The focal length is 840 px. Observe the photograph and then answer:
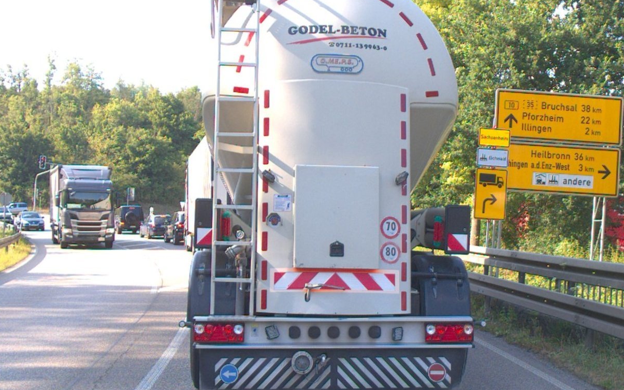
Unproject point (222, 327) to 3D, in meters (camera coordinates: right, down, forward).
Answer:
(-0.75, 1.06, 7.04)

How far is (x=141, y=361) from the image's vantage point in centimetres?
902

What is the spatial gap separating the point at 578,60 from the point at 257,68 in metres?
18.5

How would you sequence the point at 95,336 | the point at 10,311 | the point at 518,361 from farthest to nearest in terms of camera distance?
the point at 10,311 > the point at 95,336 > the point at 518,361

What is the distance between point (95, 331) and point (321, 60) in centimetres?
599

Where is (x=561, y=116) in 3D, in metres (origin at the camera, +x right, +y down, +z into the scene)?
(5.30, -1.58, 17.66)

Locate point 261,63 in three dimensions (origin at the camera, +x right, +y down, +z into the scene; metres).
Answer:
(-0.44, -1.11, 7.50)

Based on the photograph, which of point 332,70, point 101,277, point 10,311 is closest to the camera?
point 332,70

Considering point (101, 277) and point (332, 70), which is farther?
point (101, 277)

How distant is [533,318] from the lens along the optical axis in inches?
469

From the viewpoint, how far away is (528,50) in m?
23.7

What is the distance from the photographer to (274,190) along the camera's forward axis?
738 cm

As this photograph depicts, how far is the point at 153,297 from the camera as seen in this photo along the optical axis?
662 inches

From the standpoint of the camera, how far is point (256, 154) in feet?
24.3

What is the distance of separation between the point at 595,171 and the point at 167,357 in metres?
11.4

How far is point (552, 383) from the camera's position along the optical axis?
324 inches

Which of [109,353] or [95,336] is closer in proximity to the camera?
[109,353]

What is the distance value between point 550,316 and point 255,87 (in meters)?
5.65

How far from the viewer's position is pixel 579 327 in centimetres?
1044

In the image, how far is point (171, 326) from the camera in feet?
40.5

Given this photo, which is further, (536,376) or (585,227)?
(585,227)

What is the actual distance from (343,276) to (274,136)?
133 cm

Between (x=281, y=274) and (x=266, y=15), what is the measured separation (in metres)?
2.26
